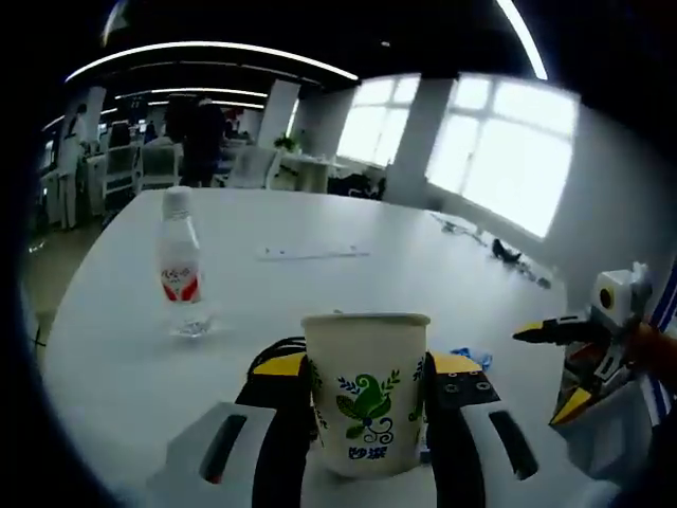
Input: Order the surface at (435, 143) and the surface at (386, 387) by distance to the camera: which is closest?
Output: the surface at (386, 387)
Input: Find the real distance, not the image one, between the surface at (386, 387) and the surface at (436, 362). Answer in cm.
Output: around 2.5 centimeters
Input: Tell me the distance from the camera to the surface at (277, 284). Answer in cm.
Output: around 36.6 centimeters
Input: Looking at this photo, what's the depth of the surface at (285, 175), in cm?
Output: around 390.5 centimeters
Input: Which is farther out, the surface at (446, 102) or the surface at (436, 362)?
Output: the surface at (446, 102)
